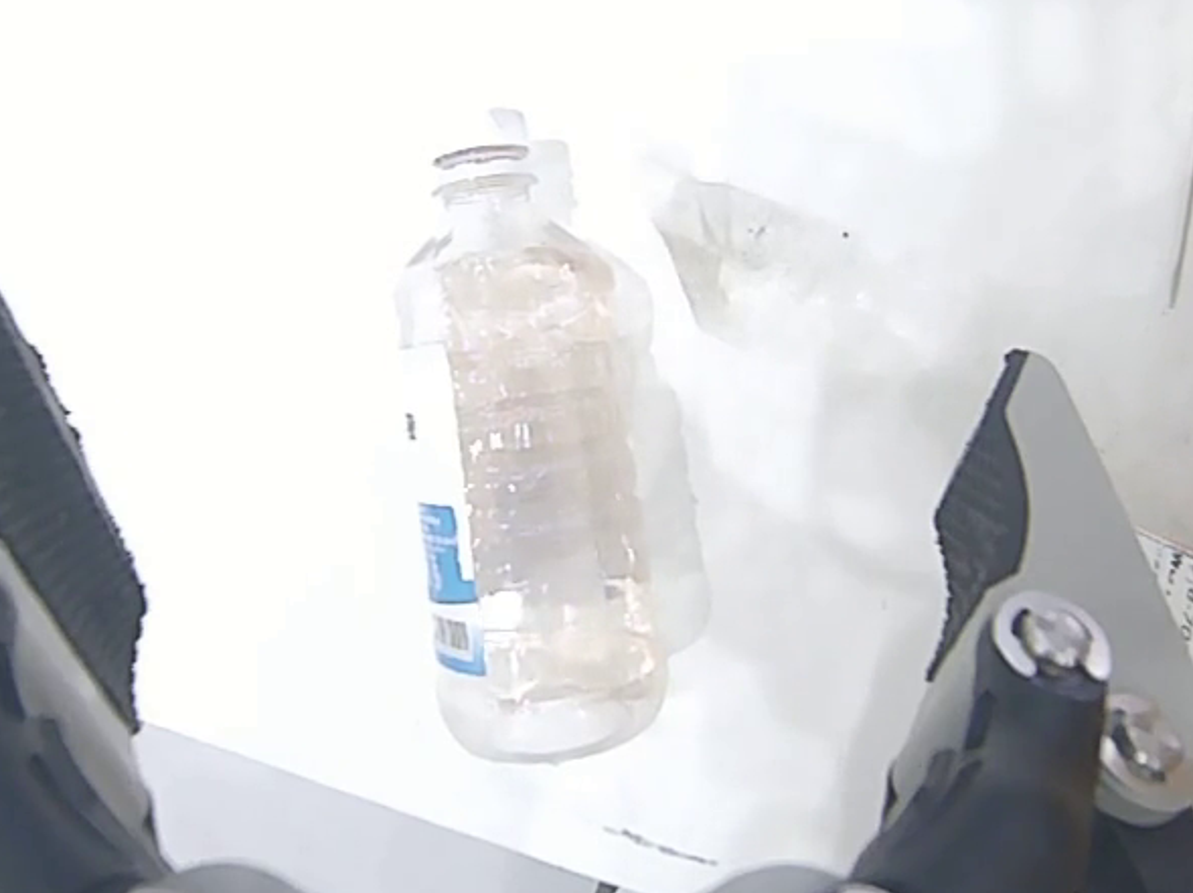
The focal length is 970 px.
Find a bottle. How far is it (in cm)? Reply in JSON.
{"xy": [525, 331], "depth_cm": 28.5}
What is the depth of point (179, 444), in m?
0.355
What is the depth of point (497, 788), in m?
0.324
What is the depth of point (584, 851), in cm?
31.6
